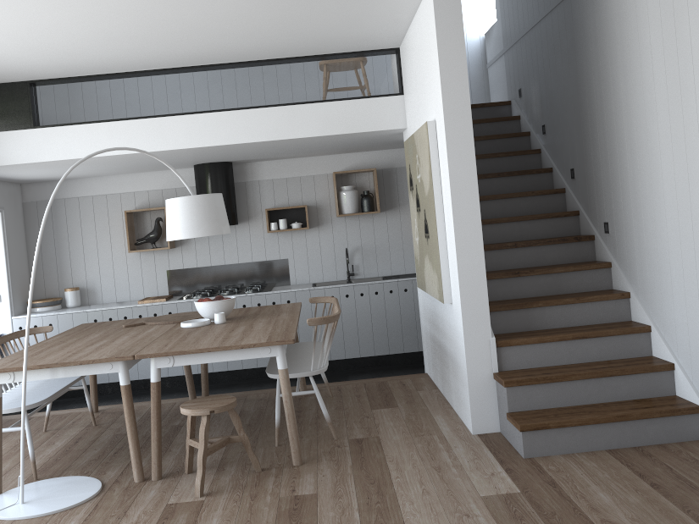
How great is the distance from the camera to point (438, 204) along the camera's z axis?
497 cm

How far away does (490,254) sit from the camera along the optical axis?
555 centimetres

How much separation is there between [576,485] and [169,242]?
17.5 ft

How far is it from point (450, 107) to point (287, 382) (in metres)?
1.95

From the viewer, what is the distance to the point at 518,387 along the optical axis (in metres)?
4.49

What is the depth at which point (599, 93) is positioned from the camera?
523 centimetres

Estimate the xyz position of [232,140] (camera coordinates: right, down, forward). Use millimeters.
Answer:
(-1001, -1041, 6329)

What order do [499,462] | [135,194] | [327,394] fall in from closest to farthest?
1. [499,462]
2. [327,394]
3. [135,194]

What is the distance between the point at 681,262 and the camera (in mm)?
4316

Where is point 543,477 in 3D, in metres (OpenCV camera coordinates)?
(1.00, 1.11, 3.92)

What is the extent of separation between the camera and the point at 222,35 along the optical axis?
5.40 m

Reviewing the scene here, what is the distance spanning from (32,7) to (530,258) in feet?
12.3

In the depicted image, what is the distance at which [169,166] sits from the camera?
5.08 metres

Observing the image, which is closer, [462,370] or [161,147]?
[462,370]

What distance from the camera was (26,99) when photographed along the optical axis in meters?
6.23

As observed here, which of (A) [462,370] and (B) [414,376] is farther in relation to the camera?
(B) [414,376]

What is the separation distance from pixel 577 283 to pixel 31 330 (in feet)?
13.5

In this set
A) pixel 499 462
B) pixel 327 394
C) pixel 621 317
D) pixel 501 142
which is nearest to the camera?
pixel 499 462

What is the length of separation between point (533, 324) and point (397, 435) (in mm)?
1160

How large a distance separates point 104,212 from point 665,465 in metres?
6.27

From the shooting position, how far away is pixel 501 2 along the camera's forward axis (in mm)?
7458

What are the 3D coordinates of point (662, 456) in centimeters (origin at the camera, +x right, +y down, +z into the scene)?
(167, 103, 406)

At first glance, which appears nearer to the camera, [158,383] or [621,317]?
[158,383]
